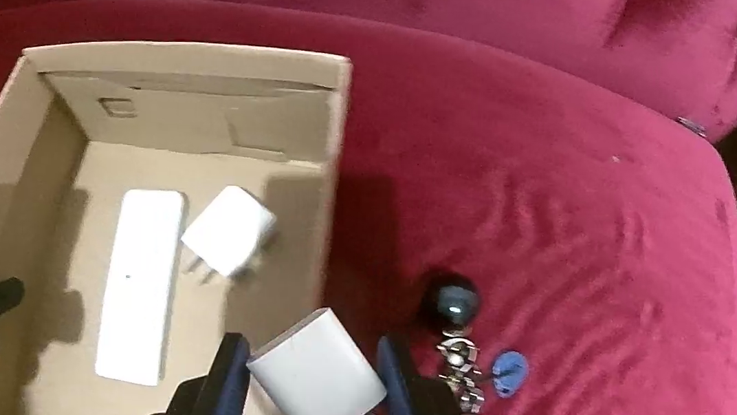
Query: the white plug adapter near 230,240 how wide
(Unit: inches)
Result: About 2.1in, judging by the image.
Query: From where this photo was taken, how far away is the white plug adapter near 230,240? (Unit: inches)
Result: About 10.3in.
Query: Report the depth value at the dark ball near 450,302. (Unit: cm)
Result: About 24.3cm from the camera.
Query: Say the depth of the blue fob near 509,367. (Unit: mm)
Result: Looks like 264mm.
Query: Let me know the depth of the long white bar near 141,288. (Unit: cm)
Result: About 26.0cm.
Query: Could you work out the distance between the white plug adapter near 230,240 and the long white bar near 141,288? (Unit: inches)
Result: Estimated: 2.7in.
